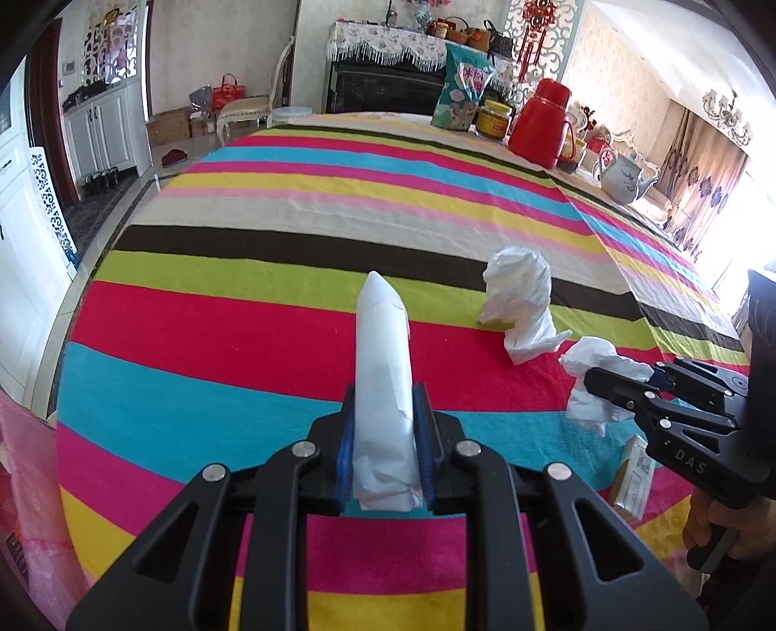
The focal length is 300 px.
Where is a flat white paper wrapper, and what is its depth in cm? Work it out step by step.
Position in the image: (383, 379)
Edges: (354, 395), (412, 390)
Size in pixels = √((412 - 354)² + (395 - 390)²) = 58 px
Actual size ≈ 2.1 cm
Distance = focal length · actual size / size in pixels = 300 · 2.1 / 58 = 10.9 cm
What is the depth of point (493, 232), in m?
0.318
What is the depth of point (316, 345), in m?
0.185
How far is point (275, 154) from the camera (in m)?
0.376
